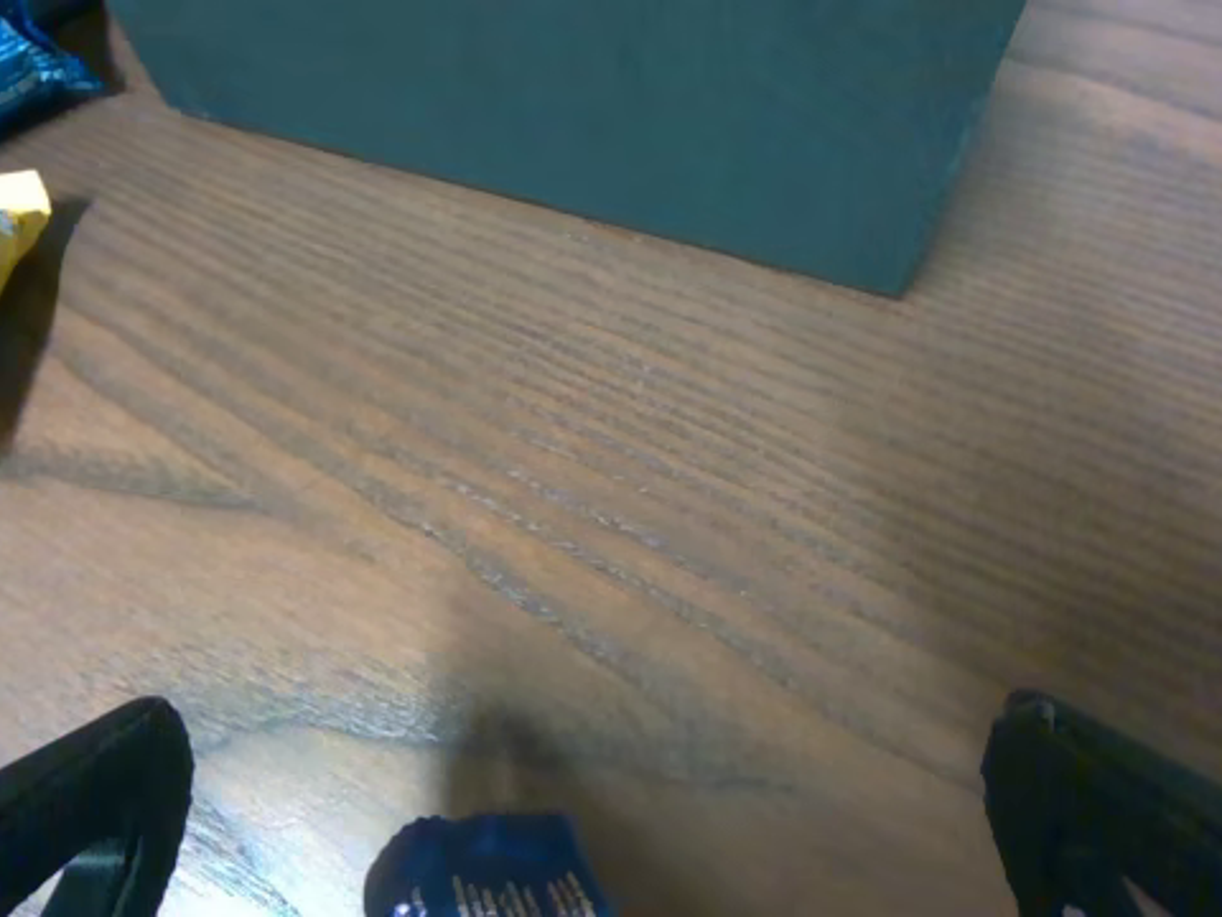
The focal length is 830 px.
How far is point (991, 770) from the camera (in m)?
0.094
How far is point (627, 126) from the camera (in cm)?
16.6
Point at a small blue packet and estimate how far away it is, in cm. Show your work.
Location: (490, 864)
Opposite edges: (375, 866), (584, 866)
Span in pixels = 584 − 375 = 209 px
True span ≈ 3.1 cm
Depth = focal length × true span ÷ span in pixels = 830 × 3.1 ÷ 209 = 12.3 cm
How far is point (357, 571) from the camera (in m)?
0.162
